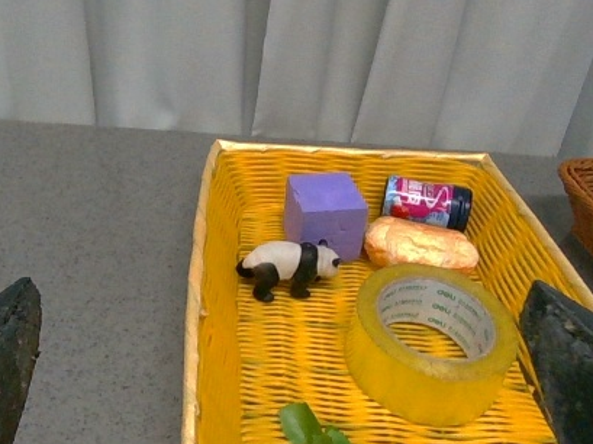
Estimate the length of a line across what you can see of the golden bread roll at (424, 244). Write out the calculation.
True size ≈ 9.3 cm
Opposite edges: (364, 239), (475, 249)
Apparent size = √((475 - 364)² + (249 - 239)²) = 111 px
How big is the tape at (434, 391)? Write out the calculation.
True size ≈ 10.2 cm
Opposite edges: (352, 324), (508, 368)
Apparent size = √((508 - 352)² + (368 - 324)²) = 162 px
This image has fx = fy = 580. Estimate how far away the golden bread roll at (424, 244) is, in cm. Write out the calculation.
Depth = focal length · true size / apparent size = 580 · 9.3 / 111 = 48.6 cm
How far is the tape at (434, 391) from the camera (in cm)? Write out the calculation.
Depth = focal length · true size / apparent size = 580 · 10.2 / 162 = 36.5 cm
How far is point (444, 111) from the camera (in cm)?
71.7
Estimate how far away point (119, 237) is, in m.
0.55
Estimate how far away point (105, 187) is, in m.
0.62
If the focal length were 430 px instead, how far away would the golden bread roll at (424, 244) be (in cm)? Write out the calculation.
Depth = focal length · true size / apparent size = 430 · 9.3 / 111 = 36.0 cm
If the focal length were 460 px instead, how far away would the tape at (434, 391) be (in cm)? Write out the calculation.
Depth = focal length · true size / apparent size = 460 · 10.2 / 162 = 29.0 cm
